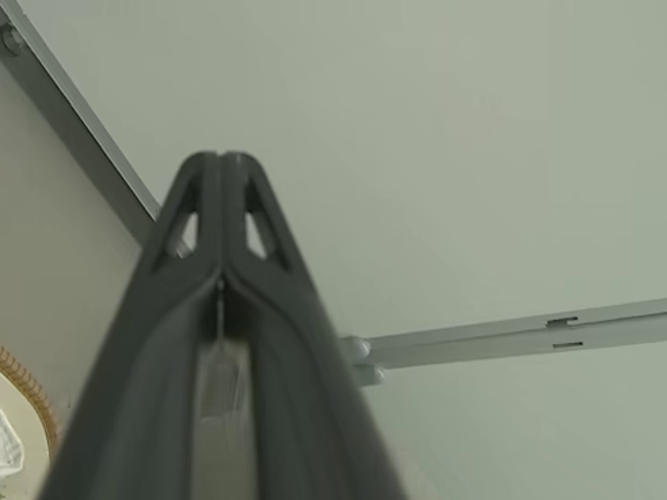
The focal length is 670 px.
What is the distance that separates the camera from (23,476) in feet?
1.545

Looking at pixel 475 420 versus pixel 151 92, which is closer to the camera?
pixel 151 92

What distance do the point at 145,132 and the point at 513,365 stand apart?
58.0 centimetres

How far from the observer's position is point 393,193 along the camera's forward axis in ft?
2.474

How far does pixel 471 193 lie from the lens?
749 mm

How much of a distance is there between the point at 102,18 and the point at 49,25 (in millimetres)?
59

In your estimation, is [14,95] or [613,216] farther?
[613,216]

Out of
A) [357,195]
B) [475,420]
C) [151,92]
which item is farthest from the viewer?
[475,420]

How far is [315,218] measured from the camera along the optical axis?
0.789 metres

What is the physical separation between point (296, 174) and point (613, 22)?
33.3 cm

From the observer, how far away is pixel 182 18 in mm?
598

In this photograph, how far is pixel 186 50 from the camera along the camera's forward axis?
0.624 metres

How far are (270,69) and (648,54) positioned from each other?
1.090ft

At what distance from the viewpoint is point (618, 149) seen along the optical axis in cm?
69.4

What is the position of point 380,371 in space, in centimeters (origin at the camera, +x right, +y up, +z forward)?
(6.1, -16.7, 99.9)

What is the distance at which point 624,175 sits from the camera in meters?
0.720

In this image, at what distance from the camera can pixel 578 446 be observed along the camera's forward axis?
1.100 meters

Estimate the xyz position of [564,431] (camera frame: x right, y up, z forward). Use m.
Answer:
(0.321, -0.252, 1.072)

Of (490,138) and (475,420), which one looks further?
(475,420)

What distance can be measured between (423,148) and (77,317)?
1.380ft

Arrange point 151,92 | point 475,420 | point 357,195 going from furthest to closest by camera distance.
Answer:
point 475,420
point 357,195
point 151,92

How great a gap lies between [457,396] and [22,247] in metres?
0.652

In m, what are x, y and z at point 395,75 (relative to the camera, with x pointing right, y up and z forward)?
(0.060, 0.168, 0.640)
